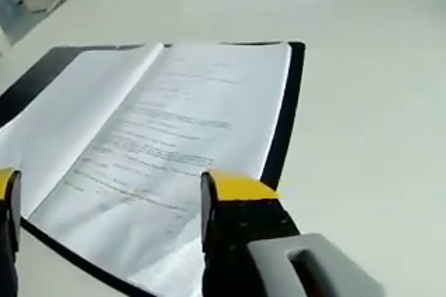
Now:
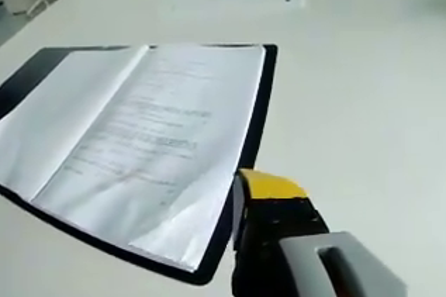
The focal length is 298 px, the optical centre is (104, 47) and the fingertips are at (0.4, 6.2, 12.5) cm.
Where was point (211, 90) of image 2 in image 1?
[231, 96]
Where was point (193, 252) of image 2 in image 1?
[201, 290]
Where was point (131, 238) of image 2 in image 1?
[132, 270]
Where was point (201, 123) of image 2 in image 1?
[219, 135]
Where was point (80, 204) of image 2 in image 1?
[79, 226]
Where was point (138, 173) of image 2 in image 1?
[144, 194]
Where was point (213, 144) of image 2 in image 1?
[231, 159]
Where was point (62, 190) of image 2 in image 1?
[60, 208]
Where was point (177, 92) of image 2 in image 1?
[193, 98]
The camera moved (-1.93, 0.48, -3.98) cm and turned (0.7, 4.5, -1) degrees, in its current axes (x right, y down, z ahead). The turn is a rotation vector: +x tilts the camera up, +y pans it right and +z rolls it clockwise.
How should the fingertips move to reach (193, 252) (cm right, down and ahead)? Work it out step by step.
In image 1: (201, 290)
Lens distortion: too large to triangulate
Depth by eye ≈ 18.2 cm
Right of the camera ≈ 6.9 cm
Down from the camera ≈ 15.8 cm
Offset = (right, down, depth) − fingertips = (6.9, 15.8, 18.2) − (0.4, 6.2, 12.5) = (6.5, 9.6, 5.7) cm
If I closed now, would that point be between the fingertips? no
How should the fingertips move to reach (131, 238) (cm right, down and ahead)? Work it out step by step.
In image 1: (132, 270)
Lens distortion: too large to triangulate
Depth by eye ≈ 20.7 cm
Right of the camera ≈ 2.2 cm
Down from the camera ≈ 15.7 cm
Offset = (right, down, depth) − fingertips = (2.2, 15.7, 20.7) − (0.4, 6.2, 12.5) = (1.8, 9.5, 8.2) cm
If I closed now, would that point be between the fingertips? no
